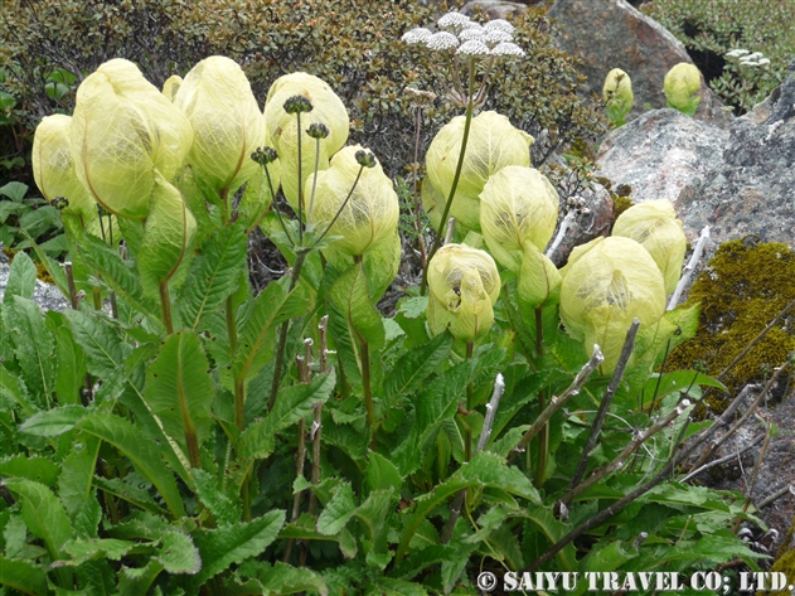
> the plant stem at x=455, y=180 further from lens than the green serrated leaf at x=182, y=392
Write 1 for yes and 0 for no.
1
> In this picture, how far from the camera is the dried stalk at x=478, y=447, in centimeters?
94 cm or so.
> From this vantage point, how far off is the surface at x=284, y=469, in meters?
Roughly 1.04 m.
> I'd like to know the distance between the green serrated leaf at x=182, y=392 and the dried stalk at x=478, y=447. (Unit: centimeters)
Estimated: 22 cm.
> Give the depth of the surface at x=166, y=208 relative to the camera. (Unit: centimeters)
The surface at x=166, y=208 sits about 86 cm away.
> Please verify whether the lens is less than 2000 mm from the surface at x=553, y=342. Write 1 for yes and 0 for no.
1
